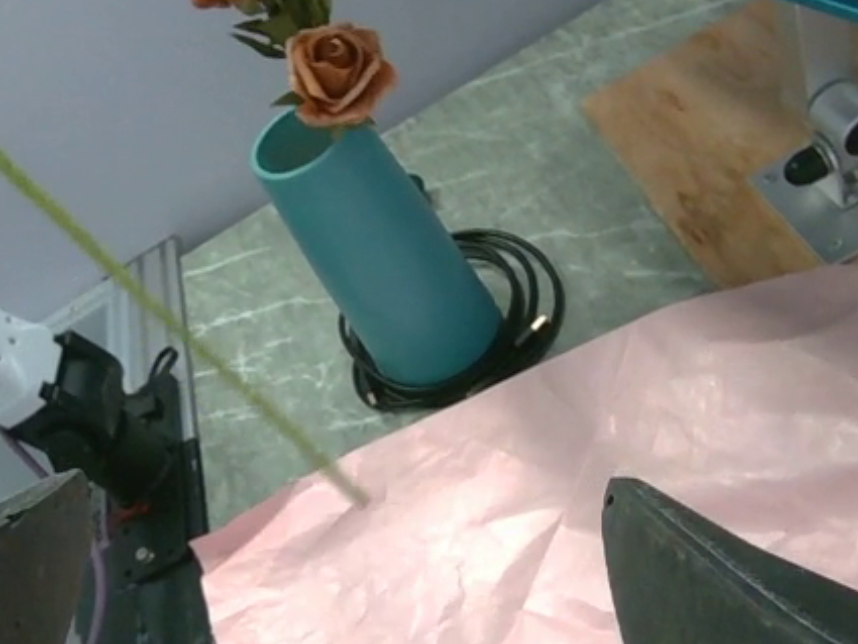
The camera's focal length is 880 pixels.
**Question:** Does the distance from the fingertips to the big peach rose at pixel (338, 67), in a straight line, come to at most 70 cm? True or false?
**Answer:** true

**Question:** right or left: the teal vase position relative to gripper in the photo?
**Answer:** right

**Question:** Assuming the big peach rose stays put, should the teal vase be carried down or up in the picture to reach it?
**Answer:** up

